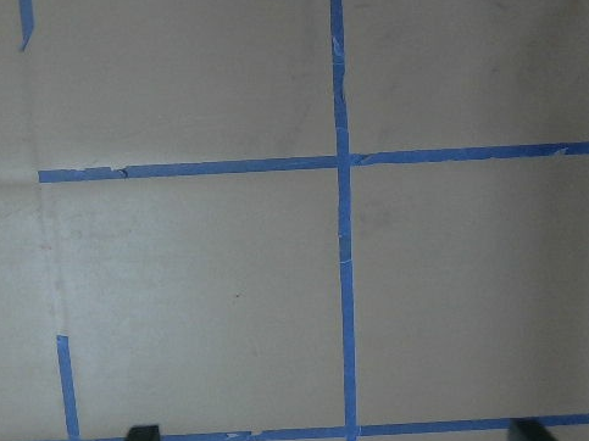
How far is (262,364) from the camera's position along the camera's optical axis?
0.493 metres

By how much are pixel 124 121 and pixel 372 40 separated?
0.209 meters

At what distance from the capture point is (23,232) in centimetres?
47.2

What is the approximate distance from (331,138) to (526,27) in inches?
6.99

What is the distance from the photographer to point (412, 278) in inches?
19.06

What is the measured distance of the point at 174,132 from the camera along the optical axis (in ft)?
1.517

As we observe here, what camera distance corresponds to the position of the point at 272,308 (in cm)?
48.5

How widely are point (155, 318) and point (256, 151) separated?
0.549 feet

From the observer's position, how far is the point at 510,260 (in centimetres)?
48.4

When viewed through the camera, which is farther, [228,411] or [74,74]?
[228,411]

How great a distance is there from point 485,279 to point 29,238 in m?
0.387

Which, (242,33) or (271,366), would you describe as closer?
(242,33)

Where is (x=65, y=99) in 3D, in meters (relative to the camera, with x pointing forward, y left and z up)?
(0.457, 0.185, 0.098)

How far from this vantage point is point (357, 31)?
1.489 ft

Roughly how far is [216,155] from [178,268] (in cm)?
10.1

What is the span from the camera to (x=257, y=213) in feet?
1.553

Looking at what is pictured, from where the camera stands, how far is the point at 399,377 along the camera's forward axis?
0.497 m

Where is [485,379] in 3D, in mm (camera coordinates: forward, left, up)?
(499, -169, -140)

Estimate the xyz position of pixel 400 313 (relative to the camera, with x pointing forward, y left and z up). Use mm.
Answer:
(489, -91, -80)

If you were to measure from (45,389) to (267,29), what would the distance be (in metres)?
0.361
